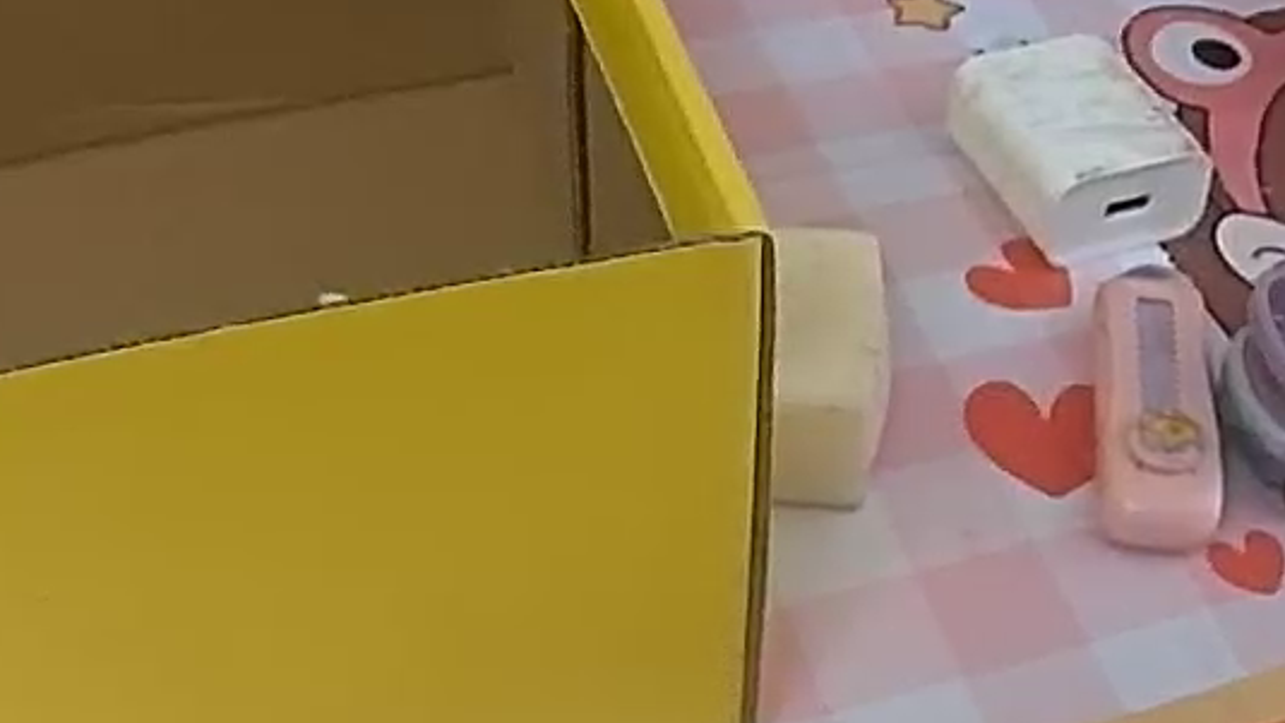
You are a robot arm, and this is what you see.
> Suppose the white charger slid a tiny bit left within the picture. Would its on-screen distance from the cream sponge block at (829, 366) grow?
No
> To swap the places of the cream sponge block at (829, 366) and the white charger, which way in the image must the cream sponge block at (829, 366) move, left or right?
Right
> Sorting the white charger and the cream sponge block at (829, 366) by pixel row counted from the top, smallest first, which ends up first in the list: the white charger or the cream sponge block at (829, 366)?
The white charger
